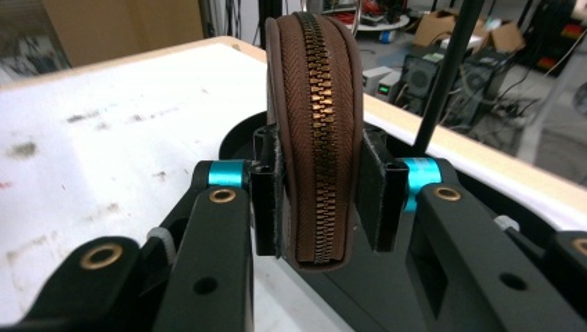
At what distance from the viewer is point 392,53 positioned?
2374 millimetres

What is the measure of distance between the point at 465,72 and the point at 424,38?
973 millimetres

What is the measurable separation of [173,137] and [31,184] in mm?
131

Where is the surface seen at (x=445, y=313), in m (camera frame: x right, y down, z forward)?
(0.032, 0.031, 0.063)

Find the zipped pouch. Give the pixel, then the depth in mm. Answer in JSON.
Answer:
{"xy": [314, 139], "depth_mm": 95}

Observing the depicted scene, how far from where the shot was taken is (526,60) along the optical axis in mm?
2131

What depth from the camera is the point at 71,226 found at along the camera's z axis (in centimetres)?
23.5

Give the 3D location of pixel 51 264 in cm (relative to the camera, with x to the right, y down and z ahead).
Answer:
(-16.9, 7.0, 20.9)

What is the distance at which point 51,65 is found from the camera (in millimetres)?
1610

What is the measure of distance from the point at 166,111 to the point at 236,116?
0.089 metres

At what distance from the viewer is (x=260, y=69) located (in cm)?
48.2

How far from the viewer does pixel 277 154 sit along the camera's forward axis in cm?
9.3

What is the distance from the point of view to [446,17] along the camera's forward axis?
7.176ft

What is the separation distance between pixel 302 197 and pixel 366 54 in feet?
8.061

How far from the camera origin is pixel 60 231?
0.759 feet

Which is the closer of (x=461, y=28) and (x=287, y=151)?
(x=287, y=151)

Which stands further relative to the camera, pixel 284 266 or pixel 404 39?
pixel 404 39

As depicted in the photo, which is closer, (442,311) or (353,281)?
(442,311)
